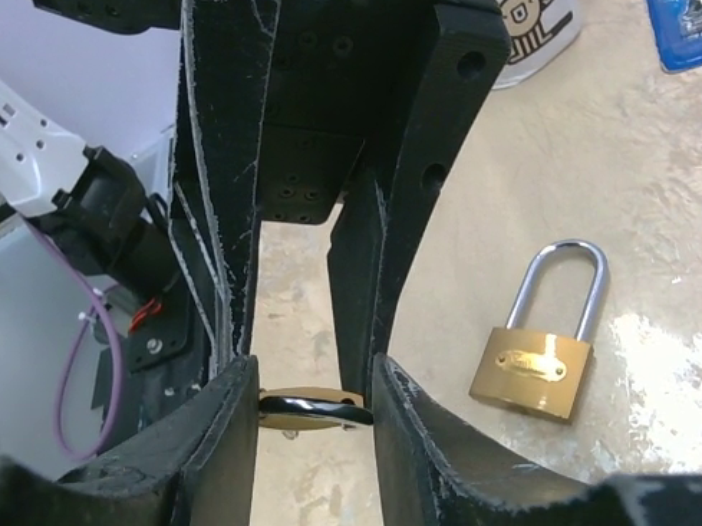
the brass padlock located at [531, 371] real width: 4.8 cm.
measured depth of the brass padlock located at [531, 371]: 30.7 cm.
